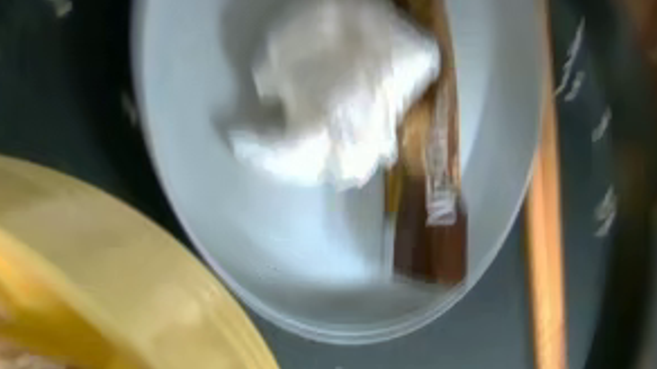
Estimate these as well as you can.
I'd like to know the distance between the point at (597,201) and the point at (577,120). Give it in inches.
1.8 inches
How far off is the point at (84,136) from whoever took this picture (inches)?
8.7 inches
How much distance separates the camera from the point at (586,138) (inches)?
15.0 inches
Tell me if the point at (248,7) is beyond 13 inches from the camera.
No
Any idea how far the point at (248,7) is from the point at (68,115) (inches)?
2.8 inches
What is the depth value of the point at (597,201) (inches)?
15.4 inches
The point at (68,115) is how far from the camera (inches)?
8.6 inches
For my depth test, please say which of the point at (577,120) and the point at (338,79) is the farther object.
The point at (577,120)
